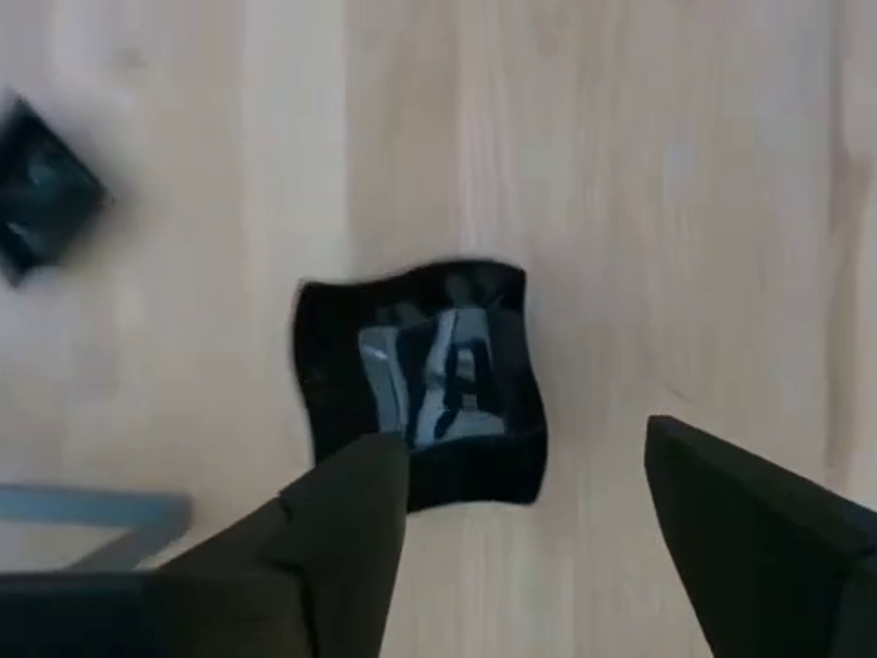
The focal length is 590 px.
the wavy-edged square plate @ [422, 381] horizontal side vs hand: Left
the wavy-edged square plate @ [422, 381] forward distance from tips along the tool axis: 0.09 m
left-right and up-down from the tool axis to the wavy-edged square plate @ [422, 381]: Left: 0.03 m, down: 0.03 m
